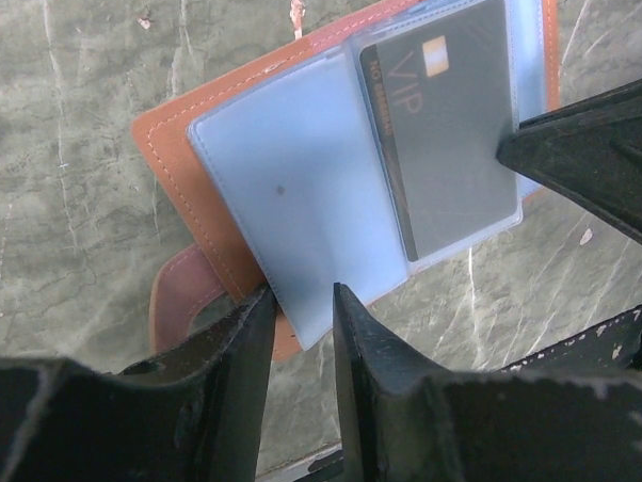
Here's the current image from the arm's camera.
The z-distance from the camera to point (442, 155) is 15 centimeters.
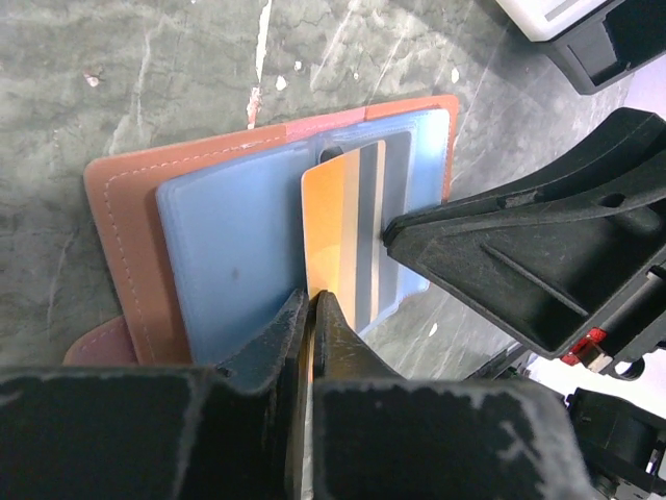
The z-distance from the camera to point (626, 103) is 55 centimeters.
